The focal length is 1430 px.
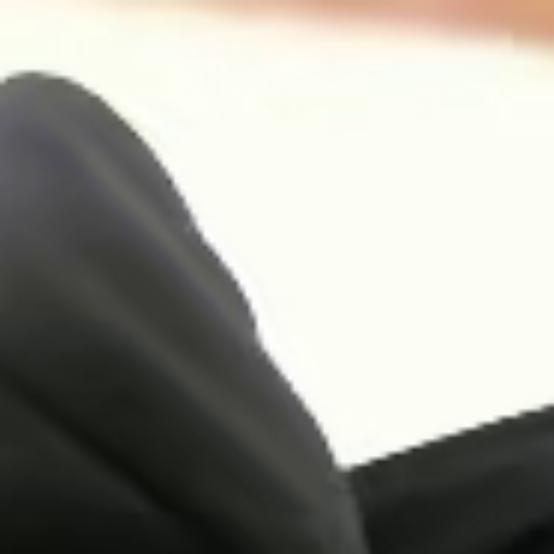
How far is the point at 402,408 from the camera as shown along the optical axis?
0.777 m

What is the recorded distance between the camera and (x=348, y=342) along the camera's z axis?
2.563ft

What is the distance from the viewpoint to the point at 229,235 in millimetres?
765

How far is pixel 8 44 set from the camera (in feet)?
2.288
